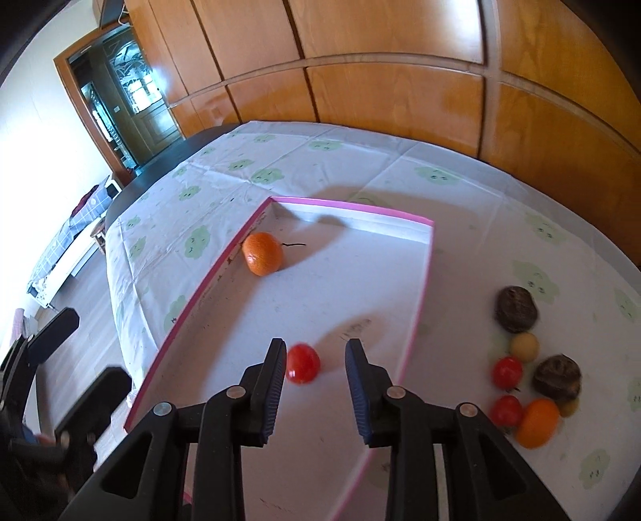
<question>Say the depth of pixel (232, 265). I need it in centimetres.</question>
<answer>approximately 24.8 cm</answer>
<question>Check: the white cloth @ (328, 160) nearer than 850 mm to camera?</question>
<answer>yep</answer>
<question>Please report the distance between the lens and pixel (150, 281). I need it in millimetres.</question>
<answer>approximately 292 mm</answer>
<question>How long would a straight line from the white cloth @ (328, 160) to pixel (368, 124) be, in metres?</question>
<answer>approximately 0.171 m</answer>
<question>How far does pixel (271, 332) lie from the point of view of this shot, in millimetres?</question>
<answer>approximately 207 mm</answer>
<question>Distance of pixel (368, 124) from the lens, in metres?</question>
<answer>approximately 0.423 m</answer>
